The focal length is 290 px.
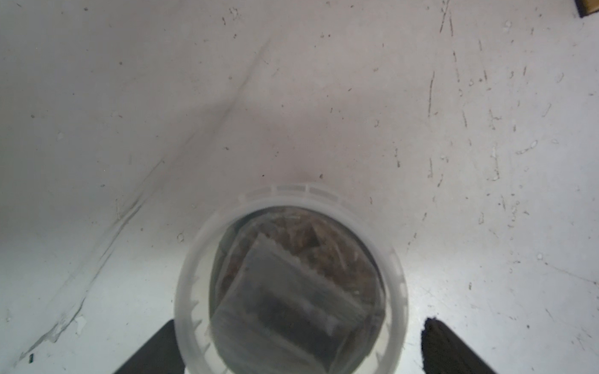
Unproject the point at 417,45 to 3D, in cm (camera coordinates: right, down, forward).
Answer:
(5.7, -6.4, 13.4)

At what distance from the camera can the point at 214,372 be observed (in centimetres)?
9.3

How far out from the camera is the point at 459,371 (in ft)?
0.253

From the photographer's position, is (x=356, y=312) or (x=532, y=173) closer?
(x=356, y=312)

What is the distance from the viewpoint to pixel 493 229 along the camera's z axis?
0.138m

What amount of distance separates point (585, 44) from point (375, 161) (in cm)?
10.7

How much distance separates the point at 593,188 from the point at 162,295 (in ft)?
0.723

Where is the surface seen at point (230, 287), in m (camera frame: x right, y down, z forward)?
(-0.021, 0.029, 0.091)

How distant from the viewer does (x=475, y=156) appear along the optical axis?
0.444 ft

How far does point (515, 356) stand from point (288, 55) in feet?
0.586

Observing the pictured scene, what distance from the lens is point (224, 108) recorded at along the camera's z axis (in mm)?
147

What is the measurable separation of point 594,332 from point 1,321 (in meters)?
0.316

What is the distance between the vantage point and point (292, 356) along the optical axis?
92 mm

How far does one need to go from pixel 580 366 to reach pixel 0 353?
12.30 inches

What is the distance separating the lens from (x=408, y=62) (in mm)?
135

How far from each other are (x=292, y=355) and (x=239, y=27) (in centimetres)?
13.7

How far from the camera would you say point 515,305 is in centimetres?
14.0

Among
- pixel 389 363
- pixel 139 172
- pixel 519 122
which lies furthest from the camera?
pixel 139 172

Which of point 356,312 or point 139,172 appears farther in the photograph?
point 139,172

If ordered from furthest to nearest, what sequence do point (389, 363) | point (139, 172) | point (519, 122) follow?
point (139, 172), point (519, 122), point (389, 363)

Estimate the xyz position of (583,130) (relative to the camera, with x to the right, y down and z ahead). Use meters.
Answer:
(0.132, -0.025, 0.129)

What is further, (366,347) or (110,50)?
(110,50)

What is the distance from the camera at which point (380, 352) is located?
3.39 inches
